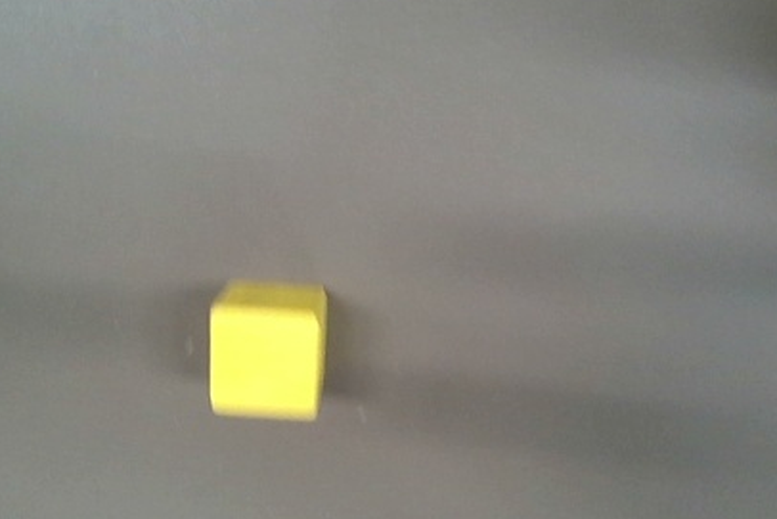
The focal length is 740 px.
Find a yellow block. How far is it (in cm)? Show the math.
Location: (266, 326)
Endpoints: (211, 347), (324, 353)
Size in the image = sqrt((324 - 211)^2 + (353 - 347)^2) = 113 px
Physical size ≈ 5.1 cm
Depth = focal length * physical size / size in the image = 740 * 5.1 / 113 = 33.4 cm
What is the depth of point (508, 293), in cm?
37.9
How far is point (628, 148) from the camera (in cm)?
36.0
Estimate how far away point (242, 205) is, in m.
0.369
